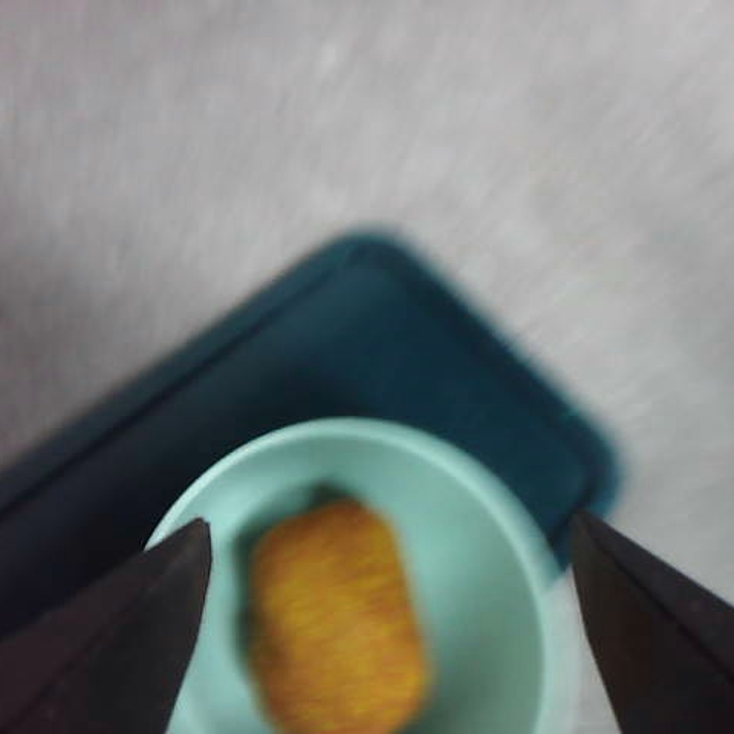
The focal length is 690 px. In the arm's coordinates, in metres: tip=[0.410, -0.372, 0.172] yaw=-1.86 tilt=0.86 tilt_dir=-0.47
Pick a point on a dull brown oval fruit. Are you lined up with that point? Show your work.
Dull brown oval fruit: at (340, 665)
Where the gripper would land, going straight down: (334, 617)
Error right in the picture: about 0.002 m
Error up in the picture: about -0.014 m
Picture right, in the arm's axes = (cos(yaw), sin(yaw)) = (cos(-1.86), sin(-1.86)) = (-0.285, -0.958)
Picture up, in the arm's axes = (-sin(yaw), cos(yaw)) = (0.958, -0.285)
Move = error right * picture right + error up * picture up = 0.002 * (-0.285, -0.958) + (-0.014) * (0.958, -0.285) = (-0.014, 0.002) m
Target = tip + move = (0.410, -0.372) + (-0.014, 0.002) = (0.396, -0.370) m
Distance to move = sqrt((-0.014)^2 + 0.002^2) = 0.014 m
Lined up (within 0.02 m)? 0.014 < 0.02, so yes
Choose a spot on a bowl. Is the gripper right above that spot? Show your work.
Bowl: at (499, 633)
Where the gripper would land, going straight down: (334, 617)
Error right in the picture: about 0.052 m
Error up in the picture: about -0.004 m
Picture right, in the arm's axes = (cos(yaw), sin(yaw)) = (cos(-1.86), sin(-1.86)) = (-0.285, -0.958)
Picture up, in the arm's axes = (-sin(yaw), cos(yaw)) = (0.958, -0.285)
Move = error right * picture right + error up * picture up = 0.052 * (-0.285, -0.958) + (-0.004) * (0.958, -0.285) = (-0.019, -0.049) m
Target = tip + move = (0.410, -0.372) + (-0.019, -0.049) = (0.391, -0.421) m
Distance to move = sqrt((-0.019)^2 + (-0.049)^2) = 0.053 m
Lined up (within 0.02 m)? 0.053 >= 0.02, so no
